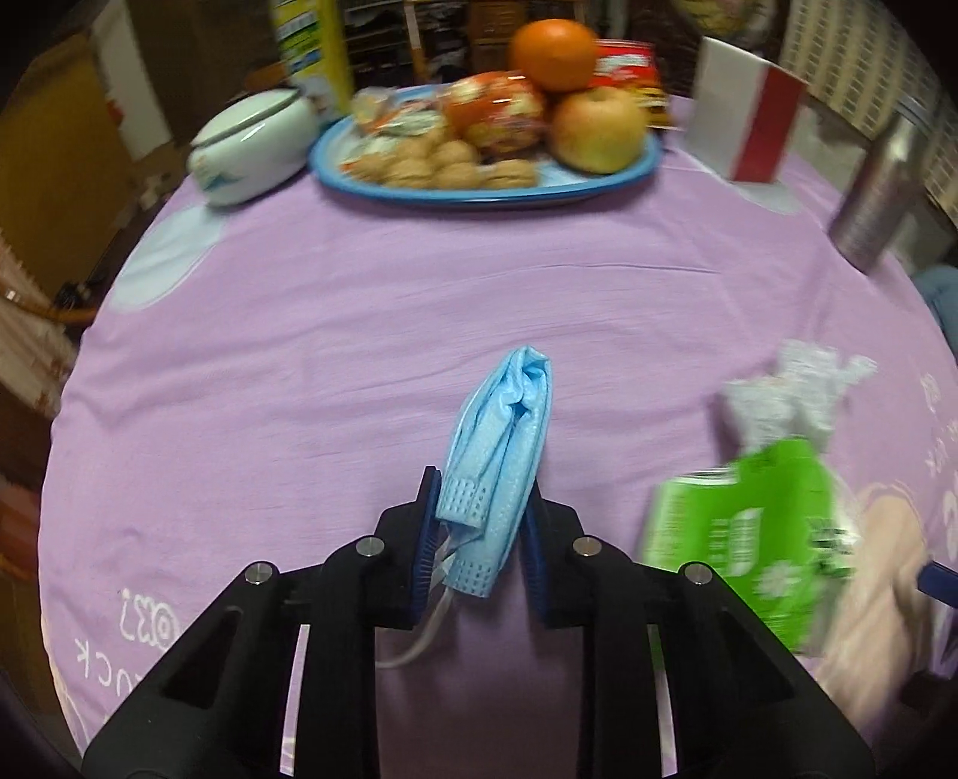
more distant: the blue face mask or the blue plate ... blue plate
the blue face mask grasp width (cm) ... 2.5
